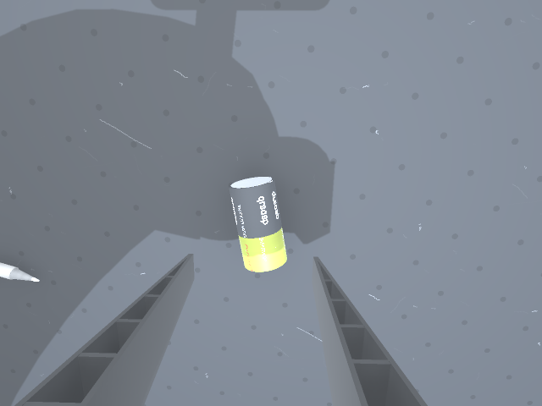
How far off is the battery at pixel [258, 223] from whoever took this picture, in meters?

Approx. 0.186 m

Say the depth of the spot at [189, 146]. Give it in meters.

Approx. 0.202 m

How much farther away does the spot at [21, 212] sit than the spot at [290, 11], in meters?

Approx. 0.041 m

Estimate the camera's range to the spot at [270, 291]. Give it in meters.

Approx. 0.227 m

